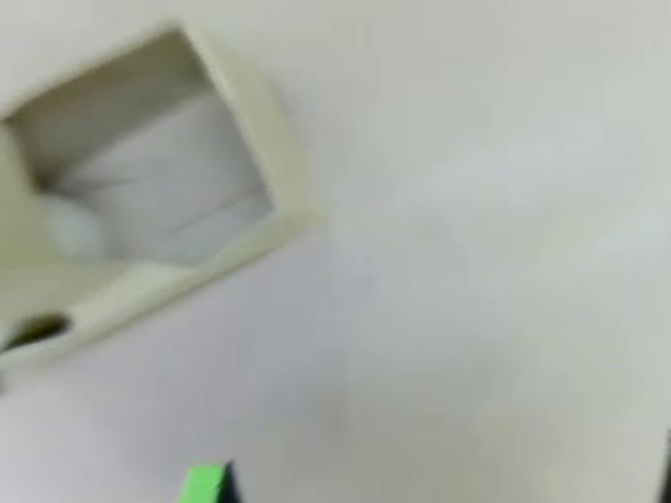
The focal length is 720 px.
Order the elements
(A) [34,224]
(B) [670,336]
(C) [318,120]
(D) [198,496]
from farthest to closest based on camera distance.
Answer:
(C) [318,120], (B) [670,336], (A) [34,224], (D) [198,496]

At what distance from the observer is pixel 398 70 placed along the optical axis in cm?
34.0

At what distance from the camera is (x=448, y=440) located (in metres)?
0.333

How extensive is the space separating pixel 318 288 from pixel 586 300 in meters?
0.127

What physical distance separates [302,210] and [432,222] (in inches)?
2.43

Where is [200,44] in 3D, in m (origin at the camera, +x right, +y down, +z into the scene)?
(-0.051, -0.076, 0.259)

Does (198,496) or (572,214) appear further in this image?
(572,214)

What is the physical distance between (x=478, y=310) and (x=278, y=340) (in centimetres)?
9.7

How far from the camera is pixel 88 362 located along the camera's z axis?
1.216ft

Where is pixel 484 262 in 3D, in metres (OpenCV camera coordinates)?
(0.069, 0.005, 0.331)

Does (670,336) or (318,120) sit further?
(318,120)

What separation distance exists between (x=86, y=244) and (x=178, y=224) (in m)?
0.051

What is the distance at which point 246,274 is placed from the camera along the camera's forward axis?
0.354 meters

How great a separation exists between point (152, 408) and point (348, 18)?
220mm

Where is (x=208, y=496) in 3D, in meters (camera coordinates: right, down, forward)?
(-0.023, 0.044, 0.124)

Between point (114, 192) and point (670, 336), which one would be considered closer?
point (670, 336)

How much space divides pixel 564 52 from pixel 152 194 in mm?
215

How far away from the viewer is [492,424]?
32.9 cm

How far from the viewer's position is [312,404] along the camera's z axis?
346 millimetres

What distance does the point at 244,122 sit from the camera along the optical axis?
0.841 ft

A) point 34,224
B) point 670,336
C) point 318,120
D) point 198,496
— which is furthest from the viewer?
point 318,120

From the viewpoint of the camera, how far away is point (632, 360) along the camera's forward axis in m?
0.316

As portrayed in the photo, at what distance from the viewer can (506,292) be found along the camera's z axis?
0.329 metres
